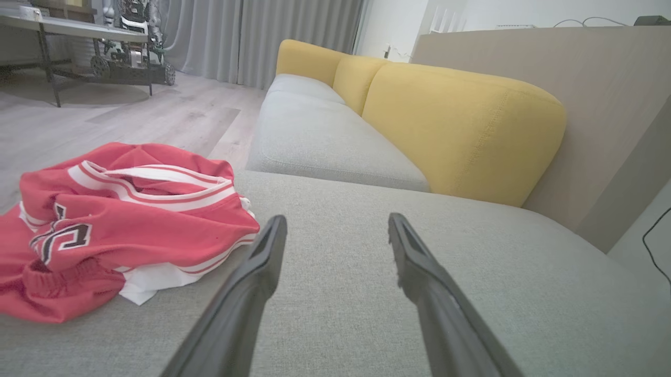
distance camera the point at [251, 94] -> ~10.0 ft
Camera-to-point at [370, 83] range? -> ~5.5 ft
Distance between the point at [405, 183] and the point at [404, 361] please -> ~1.9 ft
For this image, is the camera closer to the point at [328, 93] or not, when compared with the point at [404, 361]? (yes/no) -> no
